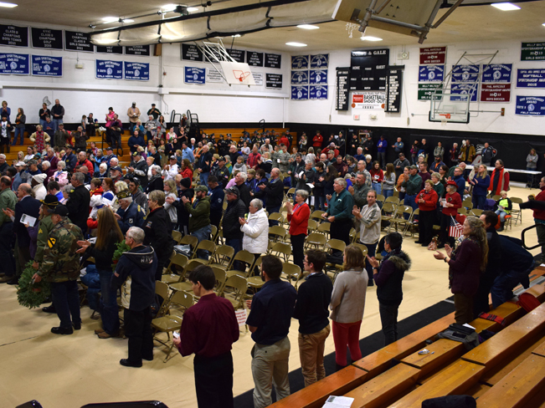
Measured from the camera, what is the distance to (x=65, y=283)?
5766mm

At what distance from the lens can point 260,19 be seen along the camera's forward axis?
1044cm

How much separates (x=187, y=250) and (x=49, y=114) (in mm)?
12015

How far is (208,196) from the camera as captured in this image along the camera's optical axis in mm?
7797

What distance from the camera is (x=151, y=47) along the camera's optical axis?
19.9 metres

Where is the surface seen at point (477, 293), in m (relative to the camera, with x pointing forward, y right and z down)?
(5.08, 2.11, 0.93)

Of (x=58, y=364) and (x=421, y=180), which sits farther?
(x=421, y=180)

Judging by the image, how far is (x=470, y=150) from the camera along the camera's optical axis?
1926 cm

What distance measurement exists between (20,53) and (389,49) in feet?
48.8

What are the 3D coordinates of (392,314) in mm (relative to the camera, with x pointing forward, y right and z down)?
(4857, 1180, 1094)

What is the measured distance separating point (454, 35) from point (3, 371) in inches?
688

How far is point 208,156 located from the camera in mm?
13830

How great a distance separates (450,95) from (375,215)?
15076 millimetres

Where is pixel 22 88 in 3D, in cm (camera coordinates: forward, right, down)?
(1700, -869, -403)

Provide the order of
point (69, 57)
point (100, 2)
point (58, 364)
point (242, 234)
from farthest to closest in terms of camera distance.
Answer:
point (69, 57) > point (100, 2) > point (242, 234) > point (58, 364)

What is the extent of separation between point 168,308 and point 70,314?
4.45ft

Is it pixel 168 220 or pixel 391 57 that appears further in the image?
pixel 391 57

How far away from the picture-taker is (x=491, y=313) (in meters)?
5.12

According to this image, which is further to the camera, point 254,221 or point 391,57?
point 391,57

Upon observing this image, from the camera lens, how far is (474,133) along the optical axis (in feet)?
64.9

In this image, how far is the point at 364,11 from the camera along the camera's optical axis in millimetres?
4565

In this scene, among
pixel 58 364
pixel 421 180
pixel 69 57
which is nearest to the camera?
pixel 58 364

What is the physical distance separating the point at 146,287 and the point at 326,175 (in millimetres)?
6118
